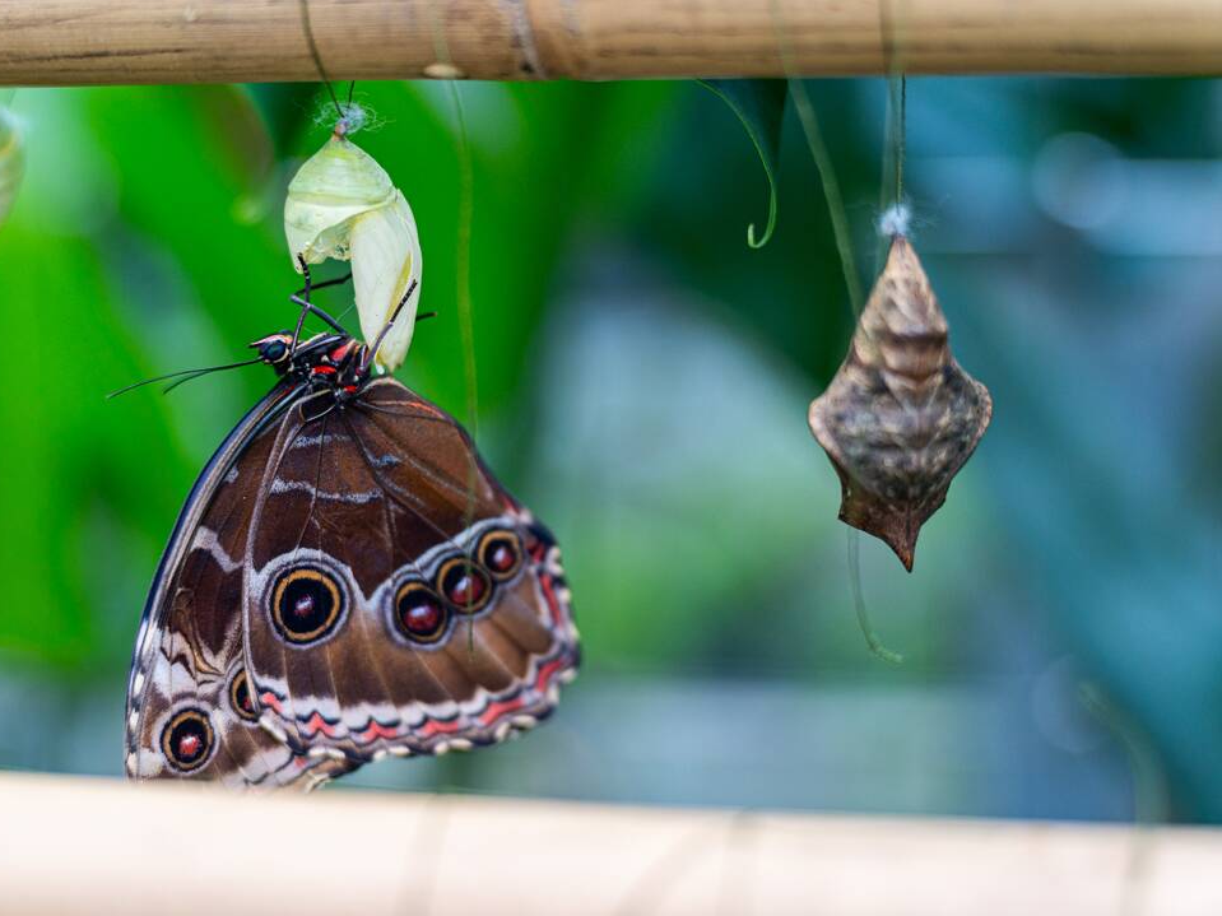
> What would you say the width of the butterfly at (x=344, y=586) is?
Approximately 6.1 cm
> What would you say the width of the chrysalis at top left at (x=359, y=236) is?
Approximately 1.7 cm
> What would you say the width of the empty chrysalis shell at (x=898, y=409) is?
Approximately 2.3 cm
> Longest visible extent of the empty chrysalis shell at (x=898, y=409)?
Approximately 4.1 cm
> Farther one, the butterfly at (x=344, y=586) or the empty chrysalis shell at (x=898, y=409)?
The butterfly
